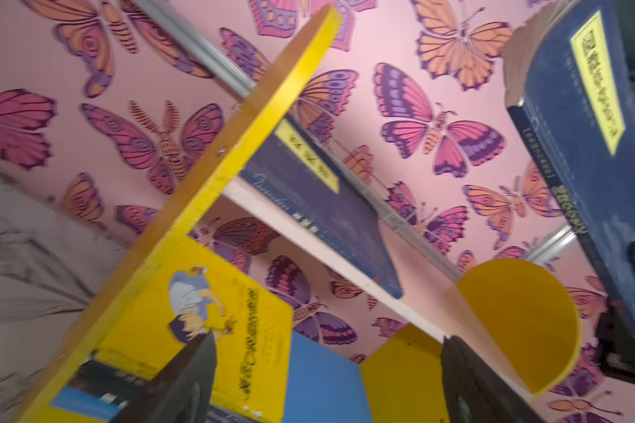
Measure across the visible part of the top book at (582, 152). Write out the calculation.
True span ≈ 18.8 cm
Edge pixels: (550, 2), (615, 306)
Span in pixels = √((615 - 550)² + (306 - 2)²) = 311 px
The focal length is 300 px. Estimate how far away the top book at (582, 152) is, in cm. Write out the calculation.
Depth = focal length · true span / span in pixels = 300 · 18.8 / 311 = 18.1 cm
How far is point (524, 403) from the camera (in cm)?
6.4
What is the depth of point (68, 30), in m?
0.467
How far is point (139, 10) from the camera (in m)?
0.473
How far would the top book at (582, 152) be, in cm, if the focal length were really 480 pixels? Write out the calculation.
Depth = focal length · true span / span in pixels = 480 · 18.8 / 311 = 29.0 cm
